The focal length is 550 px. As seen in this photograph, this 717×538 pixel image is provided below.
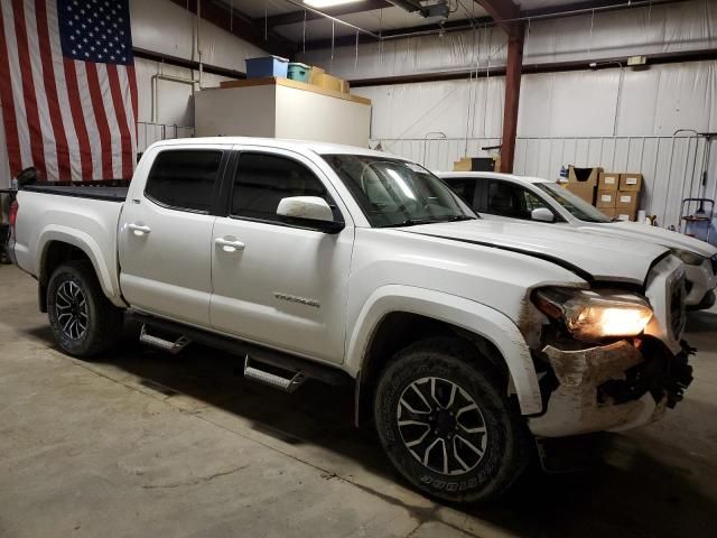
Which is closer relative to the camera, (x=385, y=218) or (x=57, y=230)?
(x=385, y=218)

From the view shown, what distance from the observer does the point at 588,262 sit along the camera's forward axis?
91.9 inches

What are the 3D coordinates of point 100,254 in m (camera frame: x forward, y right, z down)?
(3.88, -1.82, -0.10)

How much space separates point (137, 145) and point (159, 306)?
25.2ft

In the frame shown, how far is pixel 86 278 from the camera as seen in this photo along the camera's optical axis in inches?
161

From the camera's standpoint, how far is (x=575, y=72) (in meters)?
9.64

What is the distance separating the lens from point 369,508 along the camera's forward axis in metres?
2.49

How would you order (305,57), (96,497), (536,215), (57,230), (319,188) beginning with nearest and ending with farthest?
(96,497)
(319,188)
(57,230)
(536,215)
(305,57)

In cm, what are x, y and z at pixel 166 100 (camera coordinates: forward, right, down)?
(1095, -383, -336)

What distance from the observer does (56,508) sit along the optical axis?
2.39 m

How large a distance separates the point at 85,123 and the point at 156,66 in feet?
7.57

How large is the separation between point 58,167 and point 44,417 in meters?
6.83

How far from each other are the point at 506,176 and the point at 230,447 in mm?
4471

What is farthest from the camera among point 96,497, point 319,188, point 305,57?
point 305,57

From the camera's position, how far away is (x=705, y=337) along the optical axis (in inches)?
231

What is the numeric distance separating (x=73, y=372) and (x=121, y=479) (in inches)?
65.8

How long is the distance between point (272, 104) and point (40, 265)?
6.27m

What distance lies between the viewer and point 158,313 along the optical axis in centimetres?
369

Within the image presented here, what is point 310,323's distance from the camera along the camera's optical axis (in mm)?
2861

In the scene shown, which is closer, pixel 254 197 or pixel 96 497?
pixel 96 497

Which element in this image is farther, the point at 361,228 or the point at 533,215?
the point at 533,215

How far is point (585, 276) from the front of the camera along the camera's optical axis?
88.7 inches

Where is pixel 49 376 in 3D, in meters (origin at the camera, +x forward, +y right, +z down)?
(3.91, -2.19, 0.76)
